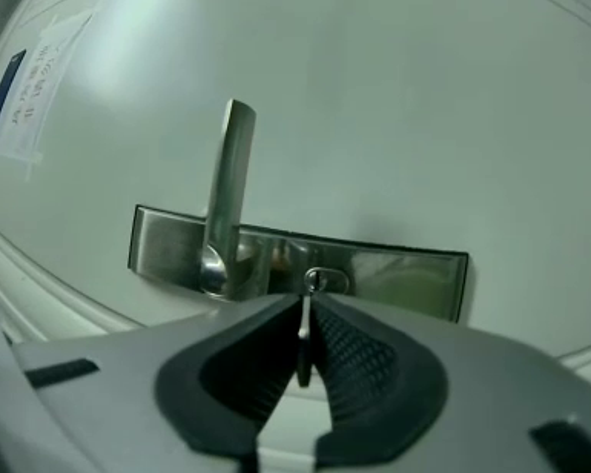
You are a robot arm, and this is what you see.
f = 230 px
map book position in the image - not in this picture
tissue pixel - not in this picture
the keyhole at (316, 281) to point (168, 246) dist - 6 inches
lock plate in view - true
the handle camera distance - 6 inches
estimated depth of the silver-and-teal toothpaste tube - no silver-and-teal toothpaste tube in this image
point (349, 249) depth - 7 inches
